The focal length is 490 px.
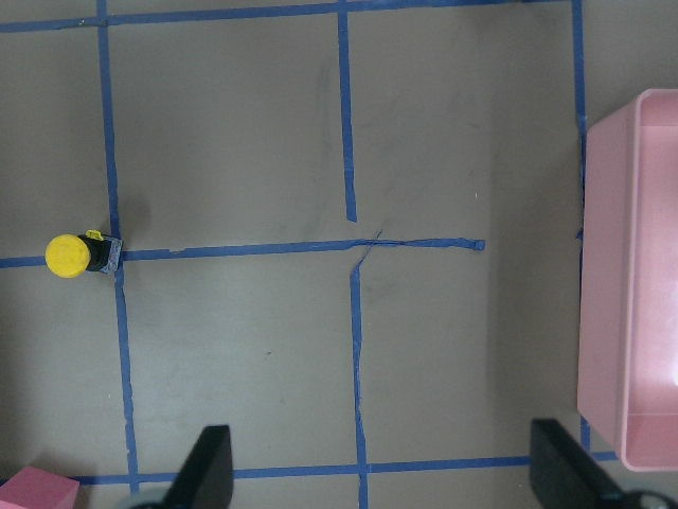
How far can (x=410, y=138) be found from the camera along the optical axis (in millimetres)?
496

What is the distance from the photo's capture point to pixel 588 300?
48.5 centimetres

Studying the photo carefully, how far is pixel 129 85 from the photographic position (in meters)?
0.494

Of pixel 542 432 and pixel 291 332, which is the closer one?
pixel 542 432

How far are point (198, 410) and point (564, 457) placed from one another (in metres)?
0.456

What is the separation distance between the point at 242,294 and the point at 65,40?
0.311 meters

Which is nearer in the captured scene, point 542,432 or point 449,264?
point 542,432

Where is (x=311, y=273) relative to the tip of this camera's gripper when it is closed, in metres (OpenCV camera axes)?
(-0.041, -0.040, 0.345)

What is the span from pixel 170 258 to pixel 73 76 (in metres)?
0.206

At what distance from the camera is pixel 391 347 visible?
0.509 m

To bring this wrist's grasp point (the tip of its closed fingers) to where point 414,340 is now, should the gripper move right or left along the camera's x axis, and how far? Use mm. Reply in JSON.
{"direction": "right", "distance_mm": 65}

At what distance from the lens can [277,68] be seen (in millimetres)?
493

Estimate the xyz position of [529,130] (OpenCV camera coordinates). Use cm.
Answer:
(19.0, -12.6, 49.5)

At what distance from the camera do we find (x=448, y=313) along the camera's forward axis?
50.7cm

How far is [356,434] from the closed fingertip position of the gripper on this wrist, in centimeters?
37.7

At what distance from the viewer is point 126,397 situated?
0.514m

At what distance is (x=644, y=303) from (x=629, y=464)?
171 mm

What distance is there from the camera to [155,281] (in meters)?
0.507

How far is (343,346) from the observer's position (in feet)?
1.671

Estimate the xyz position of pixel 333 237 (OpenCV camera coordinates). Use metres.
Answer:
(-0.007, -0.020, 0.503)

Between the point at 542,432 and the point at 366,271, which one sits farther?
the point at 366,271

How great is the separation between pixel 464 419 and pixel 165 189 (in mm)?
389

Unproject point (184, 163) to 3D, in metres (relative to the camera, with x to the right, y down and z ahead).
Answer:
(-0.158, -0.094, 0.499)

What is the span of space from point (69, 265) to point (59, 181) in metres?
0.122

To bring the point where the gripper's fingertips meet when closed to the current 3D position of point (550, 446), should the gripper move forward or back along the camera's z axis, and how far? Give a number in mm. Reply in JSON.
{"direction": "back", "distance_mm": 29}
